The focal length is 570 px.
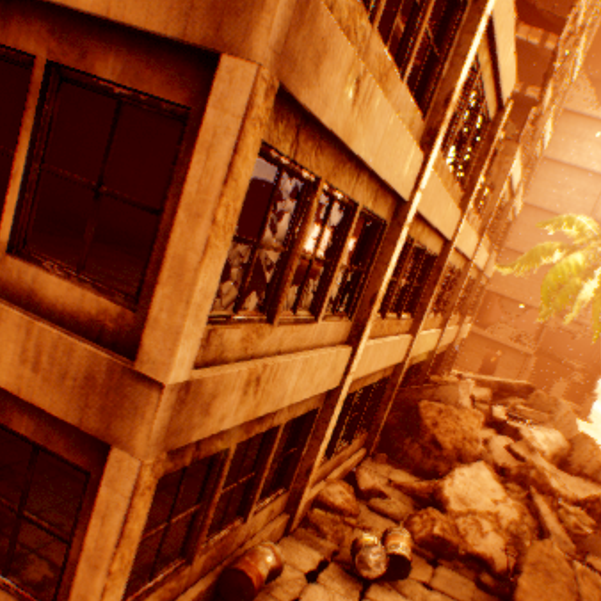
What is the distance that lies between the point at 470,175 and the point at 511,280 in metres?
28.6

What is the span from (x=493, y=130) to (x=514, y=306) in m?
28.7

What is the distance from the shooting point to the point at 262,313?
6025 mm

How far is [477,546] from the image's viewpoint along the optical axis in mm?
10424

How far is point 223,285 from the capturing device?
11104 millimetres

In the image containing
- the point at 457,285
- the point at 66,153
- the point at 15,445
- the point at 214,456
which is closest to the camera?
the point at 214,456

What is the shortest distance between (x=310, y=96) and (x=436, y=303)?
489 inches

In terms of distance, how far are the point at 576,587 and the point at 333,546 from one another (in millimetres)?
4195

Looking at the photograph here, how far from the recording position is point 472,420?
14.6 m

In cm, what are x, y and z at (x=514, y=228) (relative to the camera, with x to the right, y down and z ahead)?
(1491, -476, 3952)

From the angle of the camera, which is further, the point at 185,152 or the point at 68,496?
the point at 68,496

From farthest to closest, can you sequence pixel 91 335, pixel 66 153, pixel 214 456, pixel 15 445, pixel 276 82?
pixel 66 153
pixel 15 445
pixel 214 456
pixel 91 335
pixel 276 82

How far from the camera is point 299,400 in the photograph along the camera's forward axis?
747 cm

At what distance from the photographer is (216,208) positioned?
13.9 feet

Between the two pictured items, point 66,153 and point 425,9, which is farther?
point 66,153

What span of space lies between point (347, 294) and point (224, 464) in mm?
3682

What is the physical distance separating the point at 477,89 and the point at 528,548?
833 centimetres

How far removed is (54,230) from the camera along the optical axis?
1051 cm

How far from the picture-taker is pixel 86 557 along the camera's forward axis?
183 inches

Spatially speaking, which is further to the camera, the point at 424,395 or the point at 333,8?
the point at 424,395

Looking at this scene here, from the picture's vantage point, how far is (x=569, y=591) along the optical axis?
852cm

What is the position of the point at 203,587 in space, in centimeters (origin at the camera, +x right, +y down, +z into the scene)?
(-121, 360, 674)

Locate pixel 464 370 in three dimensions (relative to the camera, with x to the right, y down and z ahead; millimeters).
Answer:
(11956, 5189, 40033)
